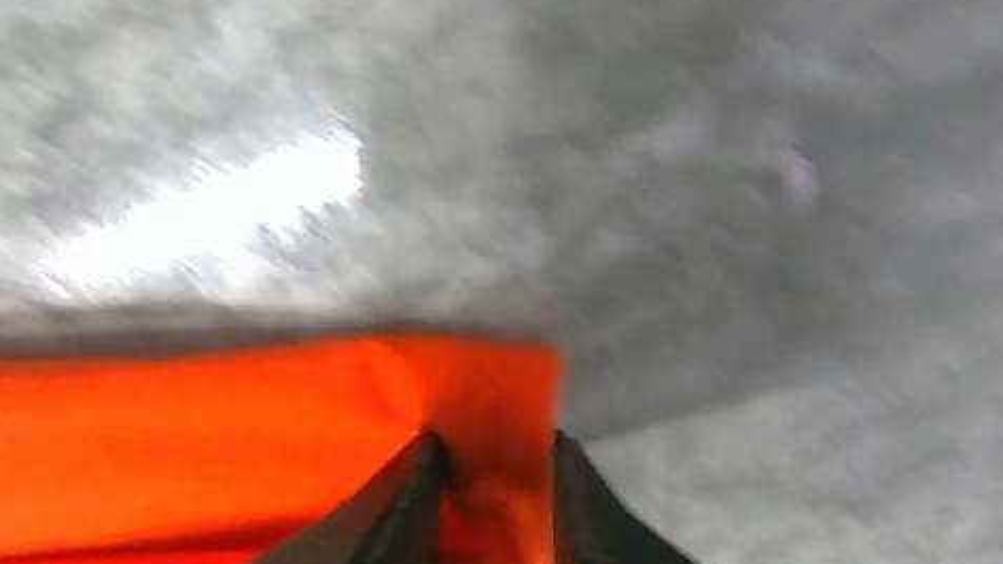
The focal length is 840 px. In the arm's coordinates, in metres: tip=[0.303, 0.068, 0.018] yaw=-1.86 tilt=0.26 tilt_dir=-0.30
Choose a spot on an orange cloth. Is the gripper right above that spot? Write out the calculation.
Orange cloth: at (94, 486)
Where the gripper would land: (494, 457)
Offset right in the picture ≈ -0.073 m
Offset up in the picture ≈ -0.006 m
Picture right, in the arm's axes = (cos(yaw), sin(yaw)) = (cos(-1.86), sin(-1.86)) = (-0.285, -0.958)
Picture up, in the arm's axes = (-sin(yaw), cos(yaw)) = (0.958, -0.285)
Move = offset right · picture right + offset up · picture up = -0.073 · (-0.285, -0.958) + (-0.006) · (0.958, -0.285) = (0.015, 0.072) m
Goal = tip + move = (0.303, 0.068) + (0.015, 0.072) = (0.318, 0.140) m
Distance to move = √(0.015² + 0.072²) = 0.074 m
Lined up (within 0.02 m)? 0.074 ≥ 0.02, so no
